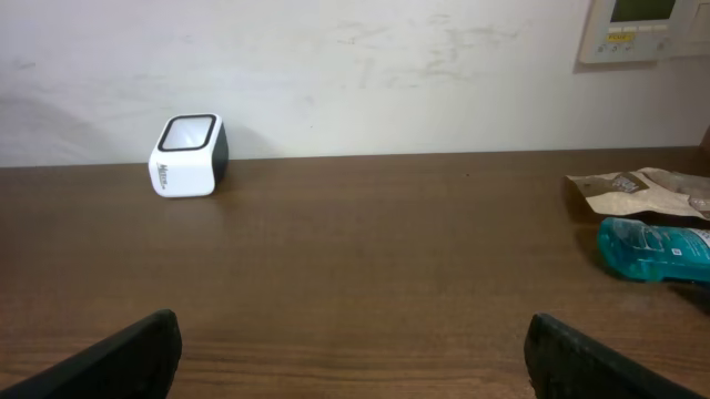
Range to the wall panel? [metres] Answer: 0.516
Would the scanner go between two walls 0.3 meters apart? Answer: yes
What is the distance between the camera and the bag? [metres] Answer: 0.406
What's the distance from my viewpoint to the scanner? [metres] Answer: 0.500
